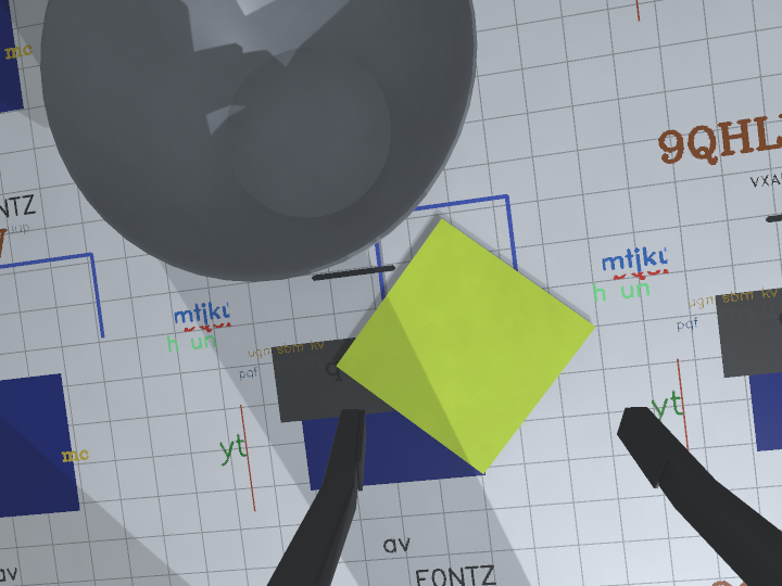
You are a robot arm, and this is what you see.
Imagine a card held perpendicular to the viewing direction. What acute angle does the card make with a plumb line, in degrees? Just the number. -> 86
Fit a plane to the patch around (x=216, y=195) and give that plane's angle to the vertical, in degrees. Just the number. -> 35
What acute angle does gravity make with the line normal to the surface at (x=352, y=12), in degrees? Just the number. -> 55
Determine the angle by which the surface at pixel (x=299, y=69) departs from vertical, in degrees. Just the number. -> 90
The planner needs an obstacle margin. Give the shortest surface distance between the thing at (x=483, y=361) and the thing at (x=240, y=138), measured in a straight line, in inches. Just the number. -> 1.4
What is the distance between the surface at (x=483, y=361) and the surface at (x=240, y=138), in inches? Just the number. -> 7.6
